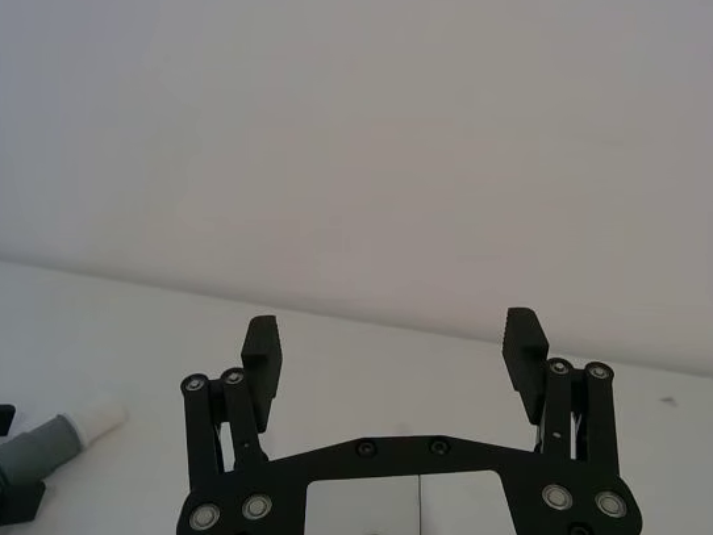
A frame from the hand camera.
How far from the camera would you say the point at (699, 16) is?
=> It's about 0.283 metres away.
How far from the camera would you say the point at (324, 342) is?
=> It's about 0.367 metres away.
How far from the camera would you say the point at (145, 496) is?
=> It's about 0.260 metres away.
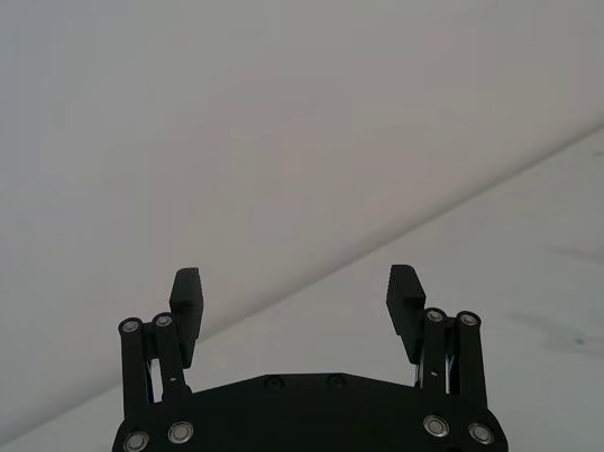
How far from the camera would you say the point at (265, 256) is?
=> It's about 0.356 metres away.
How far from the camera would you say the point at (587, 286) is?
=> It's about 0.301 metres away.
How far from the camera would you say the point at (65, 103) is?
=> It's about 0.238 metres away.
